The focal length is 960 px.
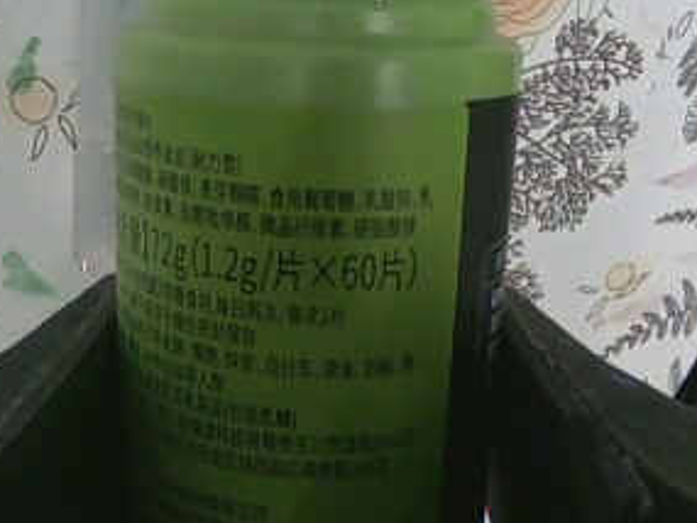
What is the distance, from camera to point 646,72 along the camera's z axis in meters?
0.202

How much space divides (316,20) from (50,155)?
90mm

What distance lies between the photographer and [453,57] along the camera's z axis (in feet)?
0.321

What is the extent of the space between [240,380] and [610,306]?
0.150m

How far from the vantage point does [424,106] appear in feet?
0.317

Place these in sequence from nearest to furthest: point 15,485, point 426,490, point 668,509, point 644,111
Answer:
point 668,509 → point 15,485 → point 426,490 → point 644,111

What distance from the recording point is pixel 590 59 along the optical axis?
0.196 metres

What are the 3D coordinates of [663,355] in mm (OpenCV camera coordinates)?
(80, 23, 248)

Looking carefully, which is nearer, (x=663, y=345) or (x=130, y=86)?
(x=130, y=86)

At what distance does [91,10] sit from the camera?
6.23 inches

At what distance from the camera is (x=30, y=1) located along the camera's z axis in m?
0.154

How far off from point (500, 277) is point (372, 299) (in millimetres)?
21

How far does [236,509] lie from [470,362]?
0.031 metres

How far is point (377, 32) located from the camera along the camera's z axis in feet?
0.312

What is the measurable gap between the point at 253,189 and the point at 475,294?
0.095 feet

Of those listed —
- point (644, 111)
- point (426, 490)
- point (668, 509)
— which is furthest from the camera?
point (644, 111)

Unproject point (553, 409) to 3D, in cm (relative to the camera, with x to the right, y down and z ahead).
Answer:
(2.0, 1.4, 9.7)

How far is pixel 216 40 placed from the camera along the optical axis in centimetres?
9.6

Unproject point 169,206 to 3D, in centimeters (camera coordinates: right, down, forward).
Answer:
(-1.9, -0.6, 10.2)

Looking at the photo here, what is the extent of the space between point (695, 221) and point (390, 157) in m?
0.153

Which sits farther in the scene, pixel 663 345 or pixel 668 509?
pixel 663 345

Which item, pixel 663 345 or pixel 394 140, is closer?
pixel 394 140

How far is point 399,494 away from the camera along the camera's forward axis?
4.31 inches
